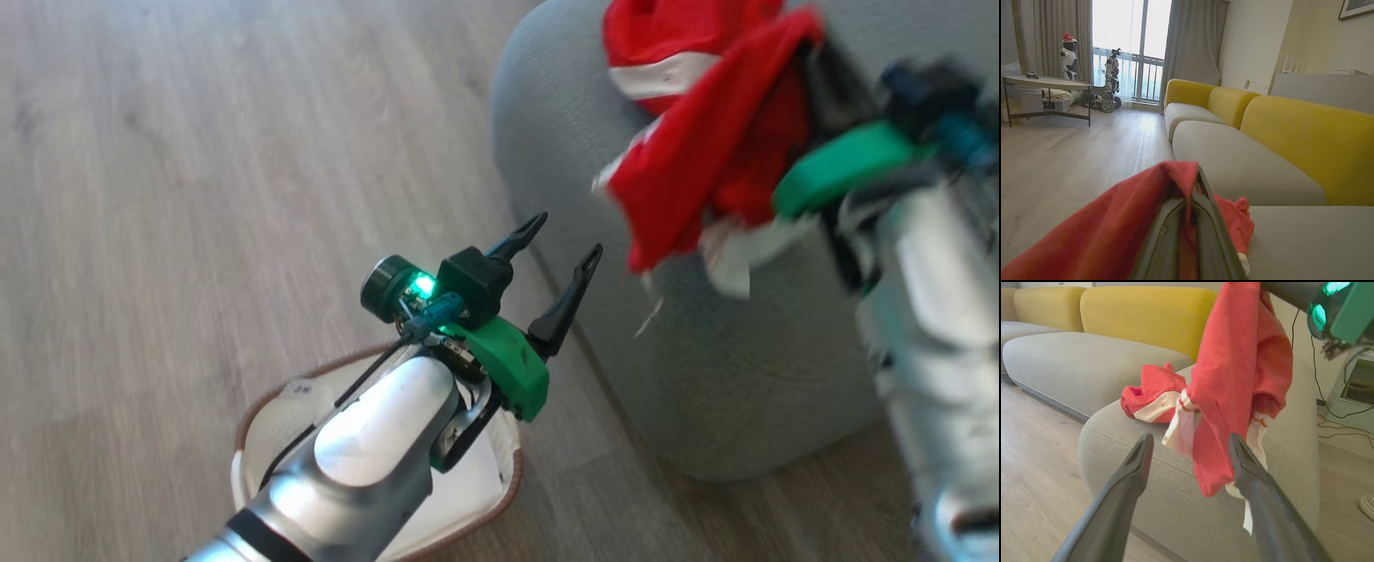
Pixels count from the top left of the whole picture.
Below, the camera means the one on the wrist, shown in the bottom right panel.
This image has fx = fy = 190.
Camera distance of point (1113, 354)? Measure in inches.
35.8 inches
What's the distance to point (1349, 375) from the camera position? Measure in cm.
112.0 centimetres
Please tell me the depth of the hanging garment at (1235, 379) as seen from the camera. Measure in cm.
15.5 centimetres
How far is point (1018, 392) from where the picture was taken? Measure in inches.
52.3 inches
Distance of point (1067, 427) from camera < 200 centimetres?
Yes
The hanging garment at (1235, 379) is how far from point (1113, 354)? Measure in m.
0.900 metres
